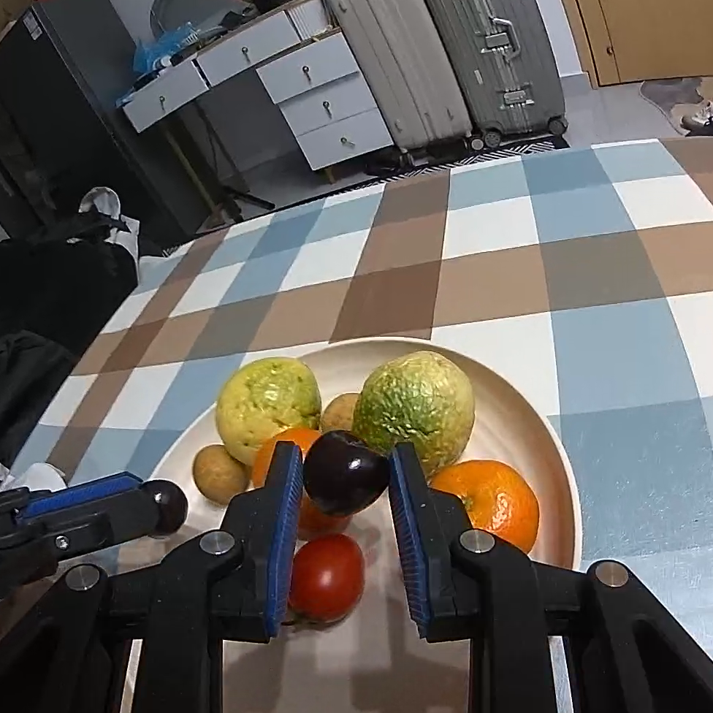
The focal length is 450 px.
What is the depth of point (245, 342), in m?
0.313
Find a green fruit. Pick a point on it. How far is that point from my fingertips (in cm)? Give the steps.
Where the fingertips would meet: pixel (347, 473), depth ≈ 12.9 cm
Green fruit: pixel (417, 399), depth ≈ 15.4 cm
Forward = object depth − fingertip depth = 15.4 − 12.9 = 2.5 cm
Right of the fingertips ≈ 2.5 cm
Down from the fingertips ≈ -1.9 cm
Total distance = √(forward² + right² + down²) = √(2.5² + 2.5² + (-1.9)²) = 4.0 cm
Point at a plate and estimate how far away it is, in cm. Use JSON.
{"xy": [352, 706], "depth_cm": 11.9}
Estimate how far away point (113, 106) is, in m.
1.626
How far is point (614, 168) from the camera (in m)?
0.279
